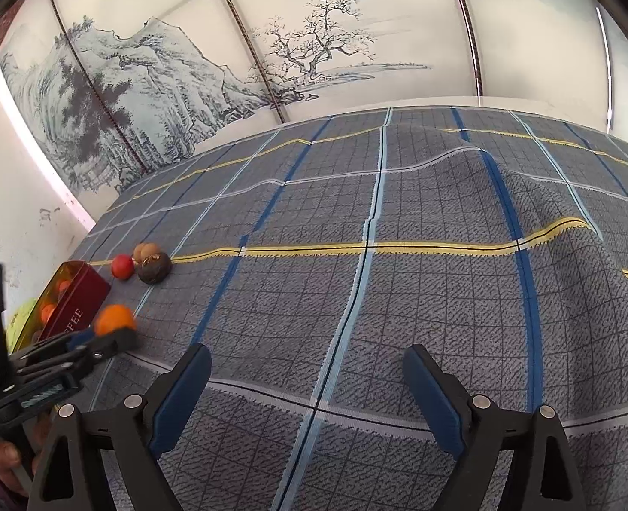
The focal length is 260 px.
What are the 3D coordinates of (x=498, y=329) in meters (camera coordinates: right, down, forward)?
(0.094, 0.036, 0.107)

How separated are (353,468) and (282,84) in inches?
27.13

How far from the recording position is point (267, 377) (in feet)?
0.42

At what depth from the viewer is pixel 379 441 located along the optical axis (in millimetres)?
91

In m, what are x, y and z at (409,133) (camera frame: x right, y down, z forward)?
(0.109, -0.141, 0.267)

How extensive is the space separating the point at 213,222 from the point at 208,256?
58mm

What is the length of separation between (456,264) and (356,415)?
0.337ft

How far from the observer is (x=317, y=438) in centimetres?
9.9

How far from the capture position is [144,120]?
59.9cm

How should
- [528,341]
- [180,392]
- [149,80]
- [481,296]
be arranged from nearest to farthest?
[180,392], [528,341], [481,296], [149,80]

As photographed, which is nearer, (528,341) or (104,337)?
(528,341)

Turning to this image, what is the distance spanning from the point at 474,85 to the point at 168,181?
2.367ft

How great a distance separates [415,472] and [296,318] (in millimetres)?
107

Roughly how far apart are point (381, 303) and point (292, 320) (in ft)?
0.17

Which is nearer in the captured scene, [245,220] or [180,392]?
[180,392]

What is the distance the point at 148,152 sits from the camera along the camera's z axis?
68.1 centimetres

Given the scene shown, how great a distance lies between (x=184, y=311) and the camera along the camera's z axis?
189 mm

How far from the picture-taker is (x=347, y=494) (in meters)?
0.08

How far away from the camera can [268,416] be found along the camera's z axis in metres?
0.11

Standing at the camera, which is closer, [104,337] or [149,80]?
[104,337]

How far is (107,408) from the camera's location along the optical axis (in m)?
0.14

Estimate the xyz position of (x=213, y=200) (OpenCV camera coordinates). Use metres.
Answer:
(-0.129, -0.072, 0.320)

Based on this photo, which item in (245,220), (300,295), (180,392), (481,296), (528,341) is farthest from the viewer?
(245,220)
